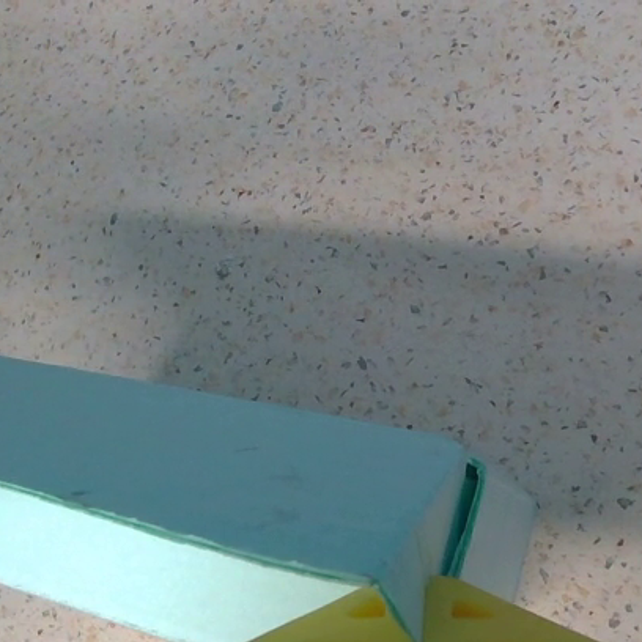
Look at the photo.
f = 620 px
The in-plane displacement between the gripper axis and the box seen at (192, 518) amounts to 0.036 m to the left and 0.010 m up.
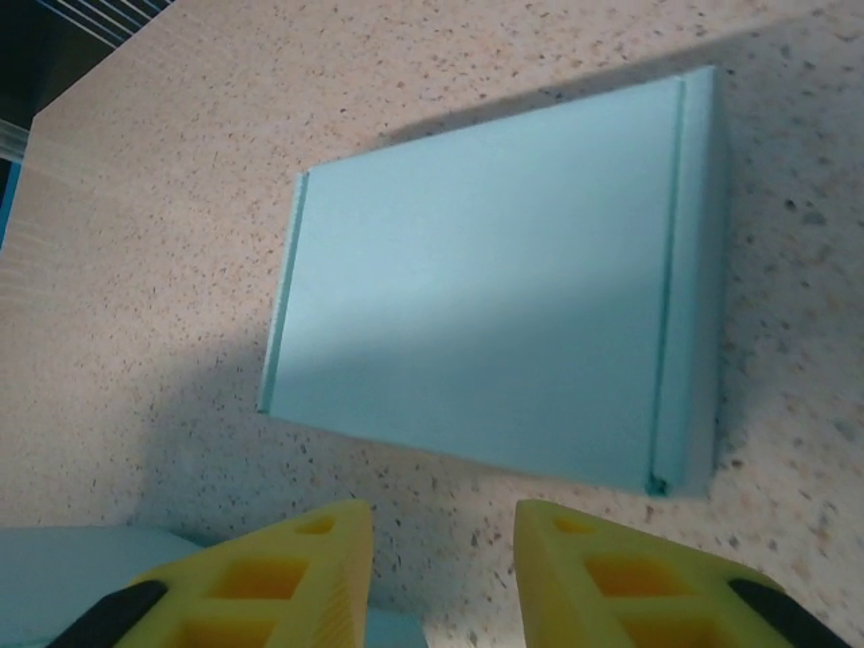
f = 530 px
The in-plane displacement between the gripper axis and the narrow pale blue paper box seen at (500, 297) amounts to 0.017 m to the right and 0.015 m up.
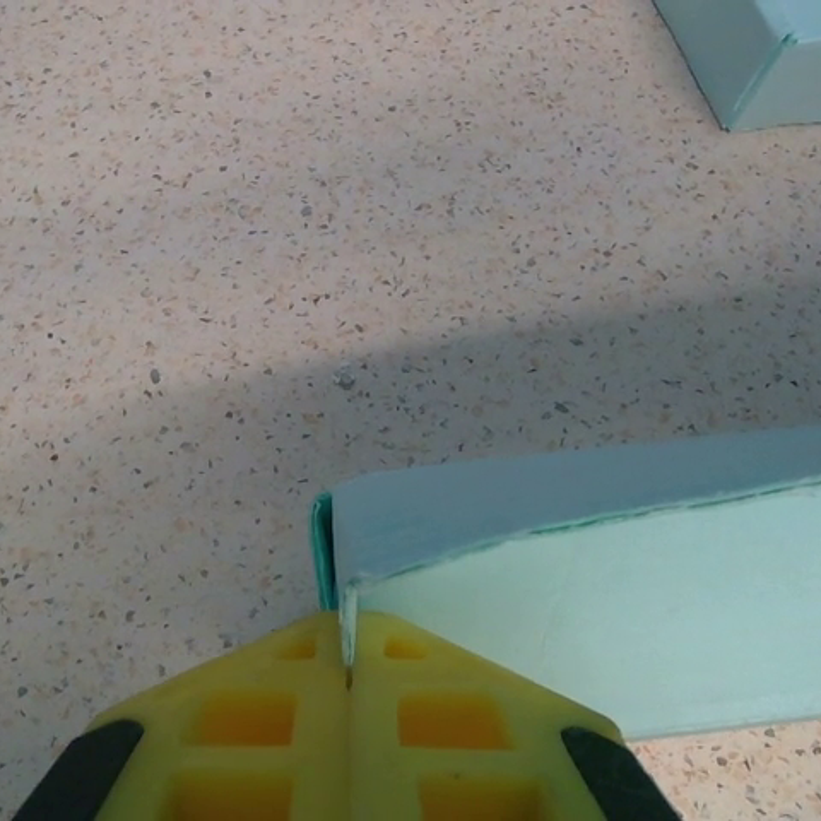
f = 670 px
The in-plane displacement between the gripper axis and the narrow pale blue paper box seen at (773, 60) amounts to 0.152 m to the right and 0.077 m up.
